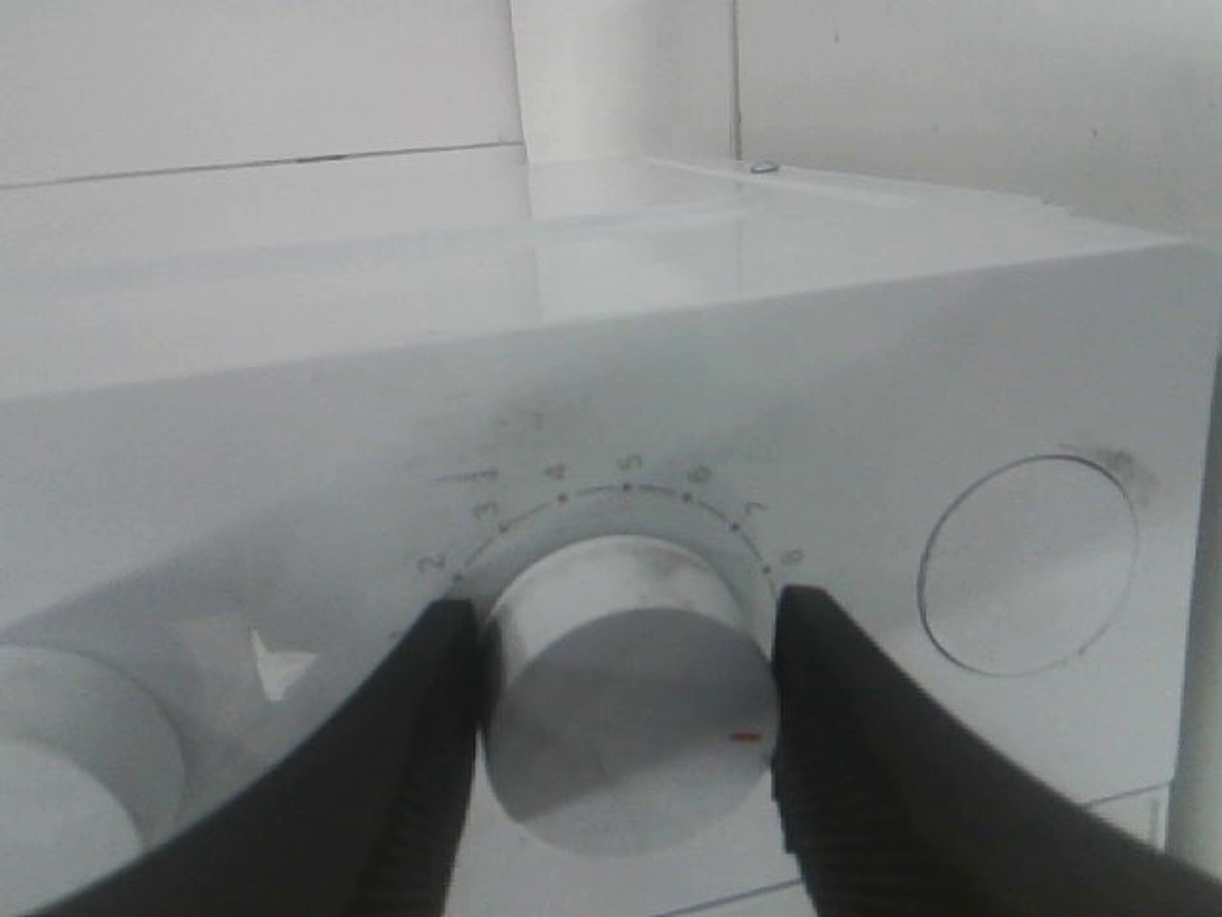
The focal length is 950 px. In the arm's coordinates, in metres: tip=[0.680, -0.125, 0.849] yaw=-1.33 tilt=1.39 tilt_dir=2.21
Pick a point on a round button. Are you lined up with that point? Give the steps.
Round button: pixel (1033, 566)
Spot straight below the gripper: (612, 673)
Offset right in the picture: about -0.008 m (measured parallel to the ground, though from here the point appears right of the landing spot)
Offset up in the picture: about -0.003 m
Picture right, in the arm's axes = (cos(yaw), sin(yaw)) = (cos(-1.33), sin(-1.33)) = (0.238, -0.971)
Picture up, in the arm's axes = (-sin(yaw), cos(yaw)) = (0.971, 0.238)
Move = offset right * picture right + offset up * picture up = -0.008 * (0.238, -0.971) + (-0.003) * (0.971, 0.238) = (-0.005, 0.007) m
New position = tip + move = (0.680, -0.125) + (-0.005, 0.007) = (0.675, -0.118) m
Length of the move = sqrt((-0.005)^2 + 0.007^2) = 0.009 m
Lined up (within 0.02 m)? 0.009 < 0.02, so yes
